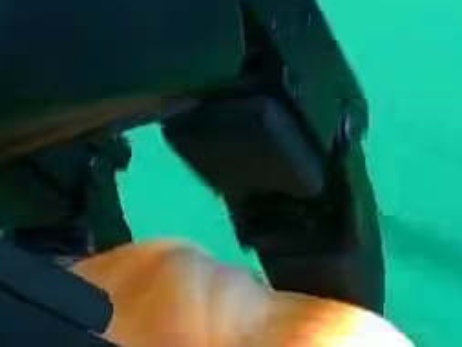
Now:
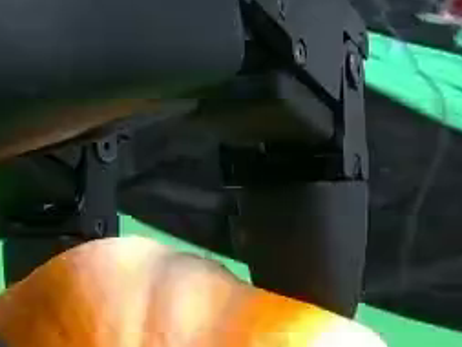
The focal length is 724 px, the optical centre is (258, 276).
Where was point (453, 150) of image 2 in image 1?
out of view
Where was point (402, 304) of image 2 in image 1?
out of view
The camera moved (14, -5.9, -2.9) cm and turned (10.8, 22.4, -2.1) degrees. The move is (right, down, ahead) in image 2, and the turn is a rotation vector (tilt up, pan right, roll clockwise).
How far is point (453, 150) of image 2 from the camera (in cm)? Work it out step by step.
In image 1: out of view, so can't triangulate
Estimated depth ~ 93.0 cm
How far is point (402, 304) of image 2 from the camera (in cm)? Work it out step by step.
In image 1: out of view, so can't triangulate
Estimated depth ~ 102.2 cm
